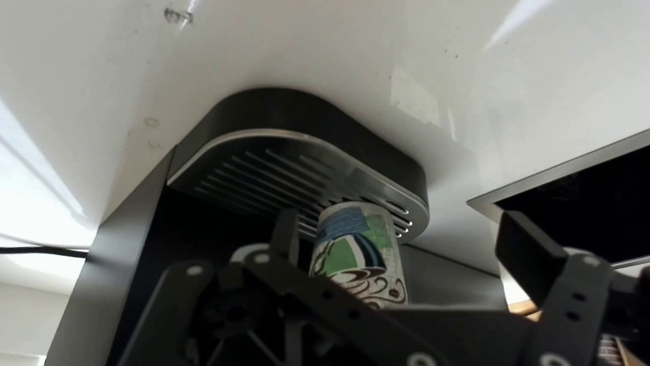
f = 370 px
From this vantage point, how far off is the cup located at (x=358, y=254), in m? 0.256 m
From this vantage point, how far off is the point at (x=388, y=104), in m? 0.249 m
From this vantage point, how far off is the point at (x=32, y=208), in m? 0.399 m
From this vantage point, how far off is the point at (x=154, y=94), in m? 0.248 m
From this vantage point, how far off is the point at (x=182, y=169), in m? 0.254 m
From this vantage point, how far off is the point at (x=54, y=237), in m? 0.465 m
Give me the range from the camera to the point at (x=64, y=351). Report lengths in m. 0.301 m
